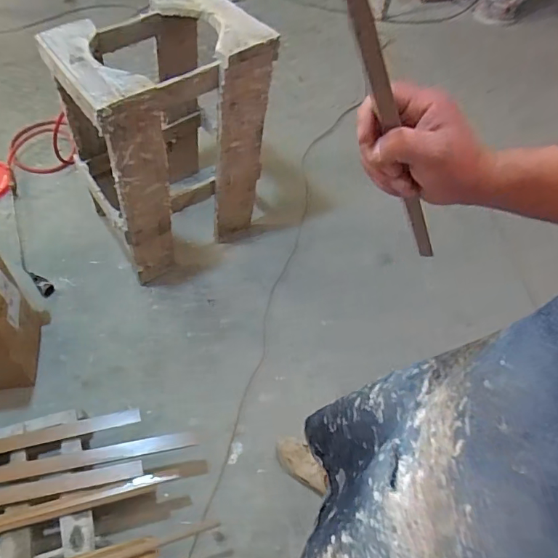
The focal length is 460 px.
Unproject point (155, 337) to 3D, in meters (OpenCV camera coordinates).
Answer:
(-0.440, 0.206, 1.547)

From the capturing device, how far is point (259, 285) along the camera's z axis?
174.7 centimetres

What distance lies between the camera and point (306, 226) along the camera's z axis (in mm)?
1880

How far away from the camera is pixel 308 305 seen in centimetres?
174.4

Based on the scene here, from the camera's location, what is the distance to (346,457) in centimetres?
89.8

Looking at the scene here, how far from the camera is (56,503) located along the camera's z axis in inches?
40.53

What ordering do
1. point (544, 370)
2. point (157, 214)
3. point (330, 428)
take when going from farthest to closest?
point (157, 214) → point (330, 428) → point (544, 370)

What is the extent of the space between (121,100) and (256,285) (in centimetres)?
84.6

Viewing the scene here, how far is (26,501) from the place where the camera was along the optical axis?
1018mm

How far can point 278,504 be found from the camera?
1253mm

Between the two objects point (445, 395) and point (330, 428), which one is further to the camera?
point (330, 428)

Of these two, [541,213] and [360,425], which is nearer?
[541,213]

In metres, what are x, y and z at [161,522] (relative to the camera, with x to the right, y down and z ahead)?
(-0.329, 0.679, 1.189)

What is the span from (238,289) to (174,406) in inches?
20.44

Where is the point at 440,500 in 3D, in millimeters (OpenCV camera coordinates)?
(130, 186, 402)

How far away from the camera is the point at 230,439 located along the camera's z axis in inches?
53.77

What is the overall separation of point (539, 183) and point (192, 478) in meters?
1.169

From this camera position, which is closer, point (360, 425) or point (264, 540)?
point (360, 425)

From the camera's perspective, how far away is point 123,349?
150.0 cm

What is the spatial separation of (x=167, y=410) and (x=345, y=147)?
5.151 ft

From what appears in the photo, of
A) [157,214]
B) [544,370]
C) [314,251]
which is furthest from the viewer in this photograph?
[314,251]

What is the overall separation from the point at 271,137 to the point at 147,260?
1.027 m

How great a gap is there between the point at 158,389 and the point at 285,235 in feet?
2.799
